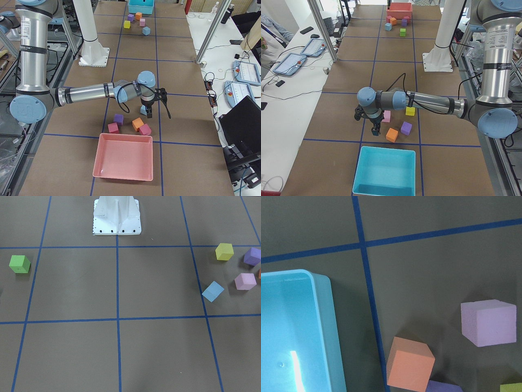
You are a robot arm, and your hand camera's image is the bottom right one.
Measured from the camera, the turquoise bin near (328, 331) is 0.275 m away.
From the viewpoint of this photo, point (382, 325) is 0.346 m away.
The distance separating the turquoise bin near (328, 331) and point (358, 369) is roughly 0.121 m.
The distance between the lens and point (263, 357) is 0.344 m.
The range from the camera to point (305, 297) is 0.334 m.
